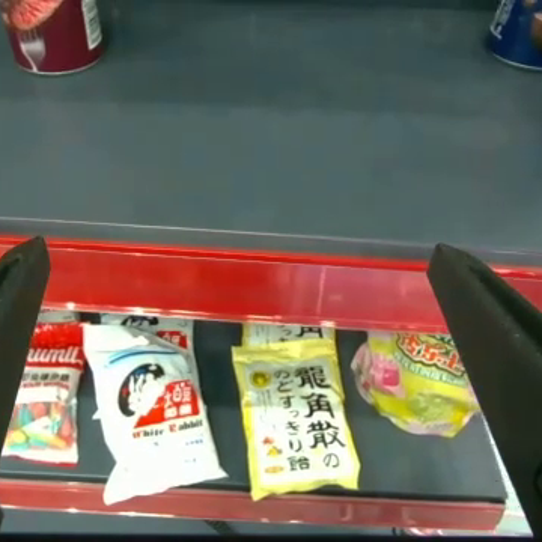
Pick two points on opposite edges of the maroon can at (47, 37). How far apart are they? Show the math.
Real size ~ 5.7 cm
Endpoints: (8, 37), (101, 37)
Size in pixels = 101 - 8 = 93 px
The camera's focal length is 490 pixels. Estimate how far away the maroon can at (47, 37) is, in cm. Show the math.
Depth = focal length * real size / size in pixels = 490 * 5.7 / 93 = 30.0 cm
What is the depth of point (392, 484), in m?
0.504
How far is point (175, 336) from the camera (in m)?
0.579
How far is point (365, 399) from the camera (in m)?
0.556
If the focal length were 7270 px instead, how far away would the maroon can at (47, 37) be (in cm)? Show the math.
Depth = focal length * real size / size in pixels = 7270 * 5.7 / 93 = 445.6 cm
